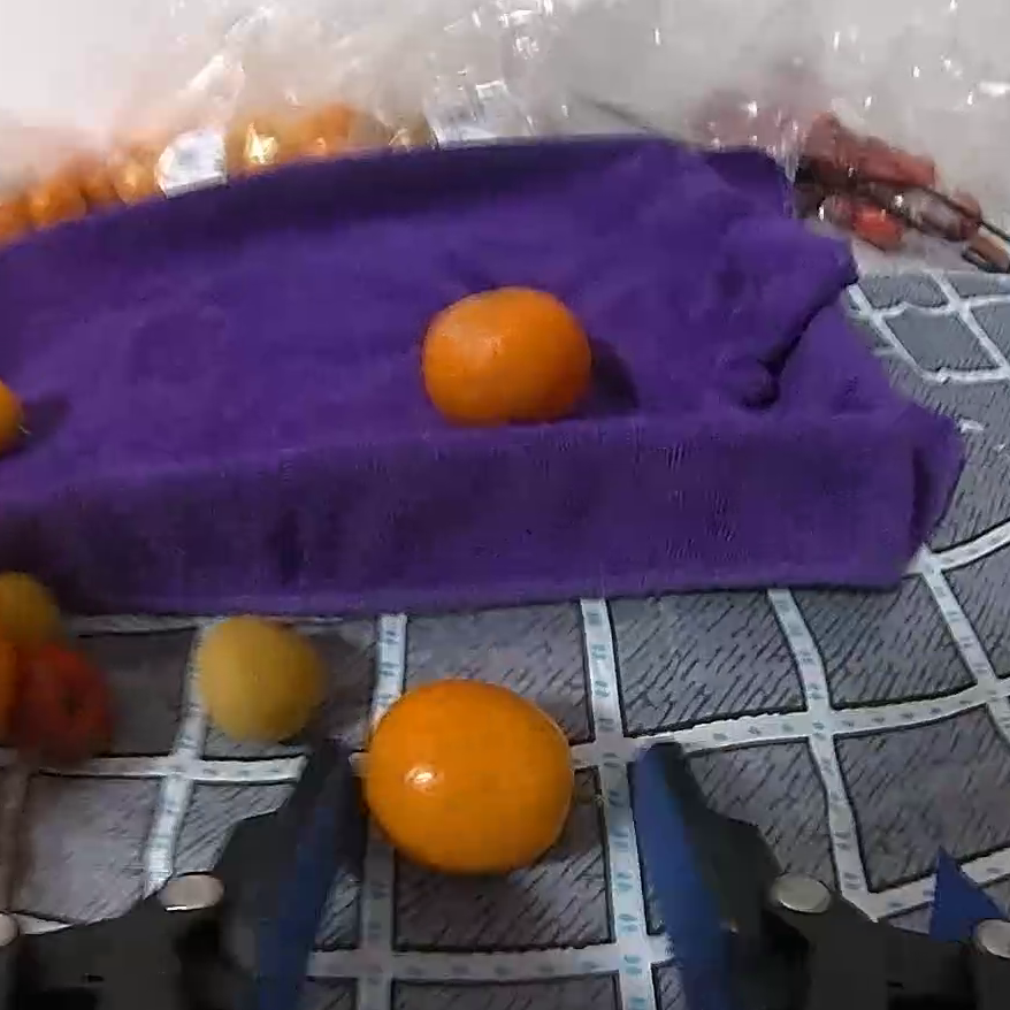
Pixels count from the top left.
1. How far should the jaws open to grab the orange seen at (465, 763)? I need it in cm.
Roughly 3.2cm
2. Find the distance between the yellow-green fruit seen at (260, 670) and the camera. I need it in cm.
Roughly 12.3cm
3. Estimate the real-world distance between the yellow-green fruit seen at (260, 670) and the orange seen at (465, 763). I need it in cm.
Roughly 4.5cm
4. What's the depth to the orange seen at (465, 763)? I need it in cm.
Roughly 10.0cm
